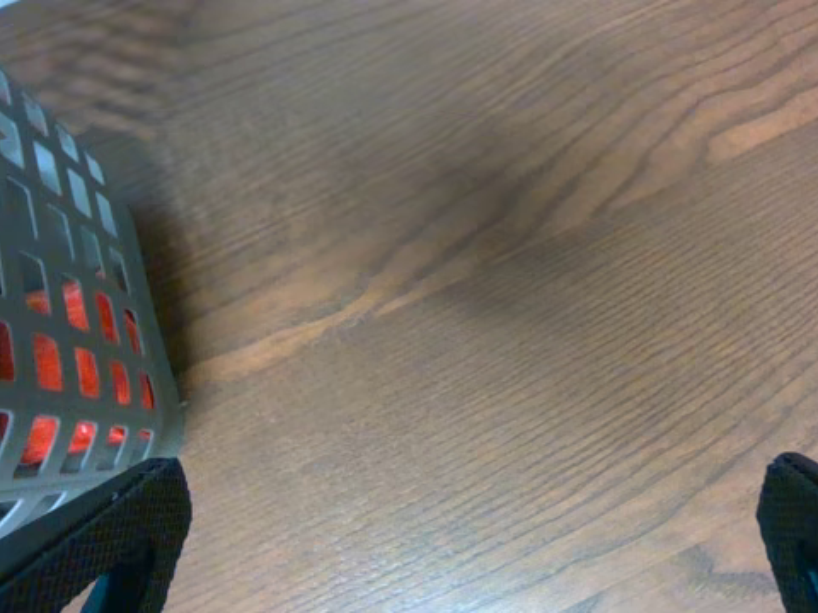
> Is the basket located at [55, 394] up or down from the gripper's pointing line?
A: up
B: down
B
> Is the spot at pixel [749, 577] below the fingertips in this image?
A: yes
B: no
A
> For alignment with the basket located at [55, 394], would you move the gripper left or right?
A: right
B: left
B
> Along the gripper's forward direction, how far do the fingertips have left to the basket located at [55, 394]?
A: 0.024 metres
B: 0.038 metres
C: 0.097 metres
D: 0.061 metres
C
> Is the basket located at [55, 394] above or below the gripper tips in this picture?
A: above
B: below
A
